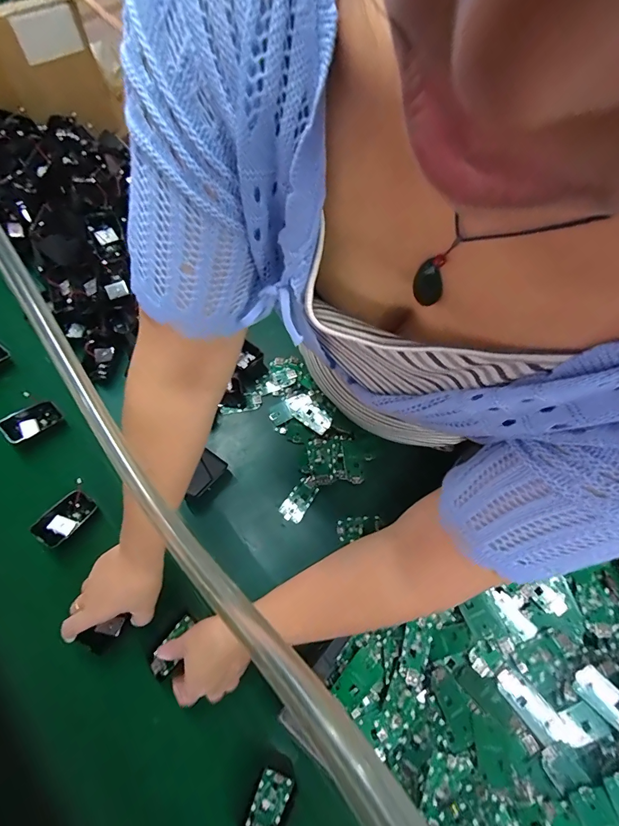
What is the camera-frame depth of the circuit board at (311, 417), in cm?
56.4
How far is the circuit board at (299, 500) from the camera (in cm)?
52.1
